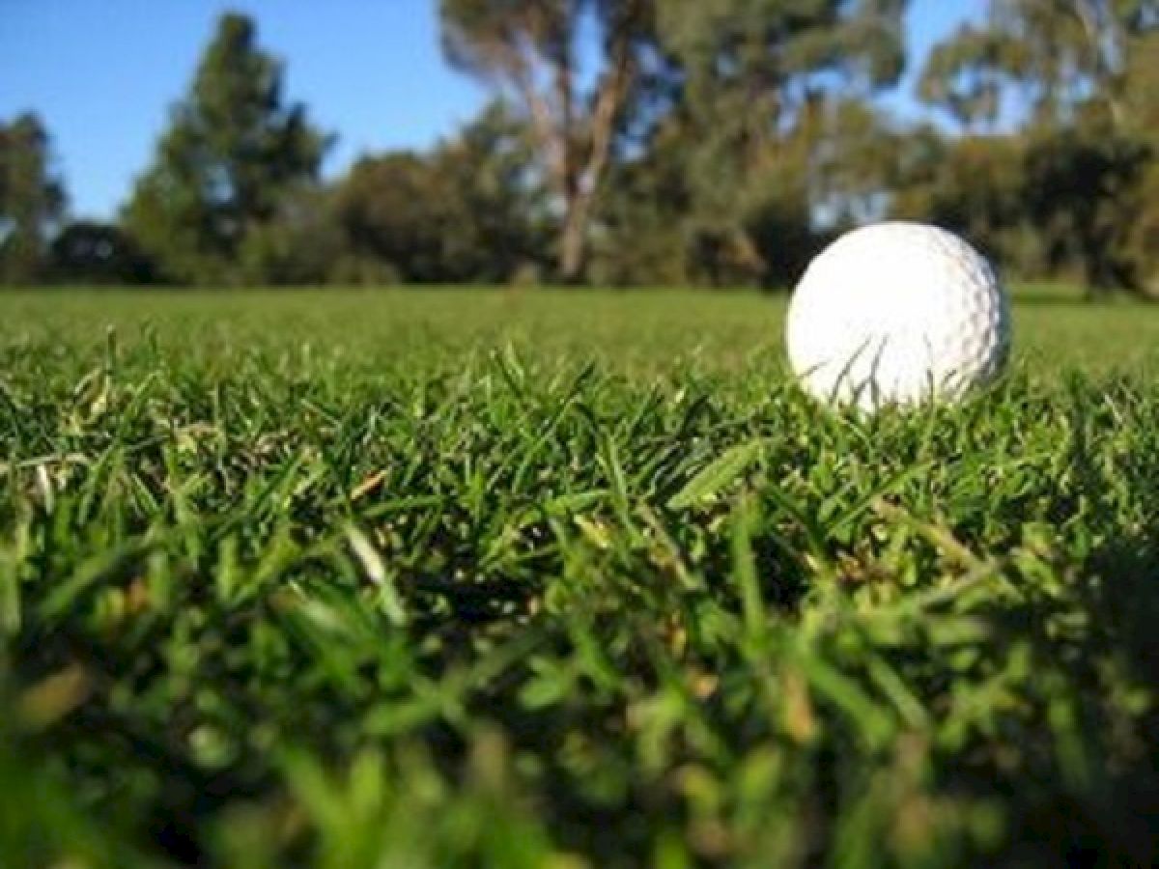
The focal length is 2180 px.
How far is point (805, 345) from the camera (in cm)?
42.1
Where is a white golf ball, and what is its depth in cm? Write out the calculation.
Position in the image: (898, 318)
Endpoints: (787, 331), (1007, 303)
Size in pixels = sqrt((1007 - 787)^2 + (331 - 303)^2) = 222 px
True size ≈ 4.3 cm
Distance = focal length * true size / size in pixels = 2180 * 4.3 / 222 = 42.2 cm
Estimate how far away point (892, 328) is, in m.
0.419
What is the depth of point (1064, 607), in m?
0.381
